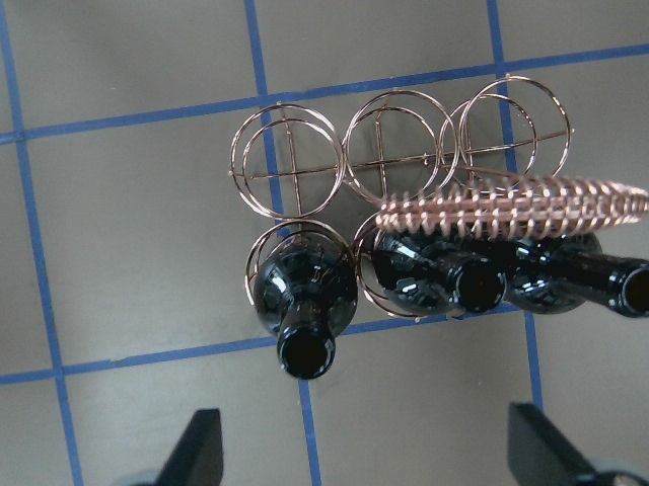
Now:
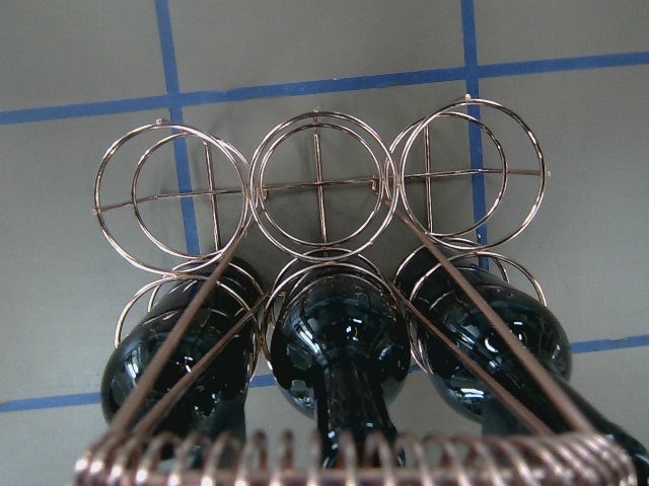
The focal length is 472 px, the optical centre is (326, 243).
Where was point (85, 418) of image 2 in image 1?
[190, 369]
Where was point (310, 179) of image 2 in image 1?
[374, 159]
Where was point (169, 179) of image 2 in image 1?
[260, 164]
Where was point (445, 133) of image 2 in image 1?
[481, 117]
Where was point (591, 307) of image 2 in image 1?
hidden
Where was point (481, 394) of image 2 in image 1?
[540, 283]
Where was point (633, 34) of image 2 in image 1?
[627, 32]
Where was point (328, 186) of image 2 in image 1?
[388, 164]
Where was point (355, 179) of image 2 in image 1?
[410, 157]
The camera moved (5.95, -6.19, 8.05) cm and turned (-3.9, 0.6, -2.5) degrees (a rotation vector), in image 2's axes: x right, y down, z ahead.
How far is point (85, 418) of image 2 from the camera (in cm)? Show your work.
Match in image 1: (190, 369)
Lens distortion: small
Without the rotation = (190, 369) rotated by (3.9, -0.6, 2.5) degrees = (182, 329)
Parallax in x = 182 − 85 = 97 px
Pixels from centre = 182 − 326 = -144 px
Depth = (focal length × move right − pixels from centre × move ahead) / parallax = (472 × 5.95 − (-144) × 8.05) / 97 = (2808.4 − (-1159.2)) / 97 = 3967.6 / 97 = 40.9 cm
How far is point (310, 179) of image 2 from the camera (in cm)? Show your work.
Match in image 1: (374, 159)
Lens distortion: small
Without the rotation = (374, 159) rotated by (3.9, -0.6, 2.5) degrees = (374, 128)
Parallax in x = 374 − 310 = 64 px
Pixels from centre = 374 − 326 = 48 px
Depth = (focal length × move right − pixels from centre × move ahead) / parallax = (472 × 5.95 − 48 × 8.05) / 64 = (2808.4 − 386.4) / 64 = 2422 / 64 = 37.8 cm
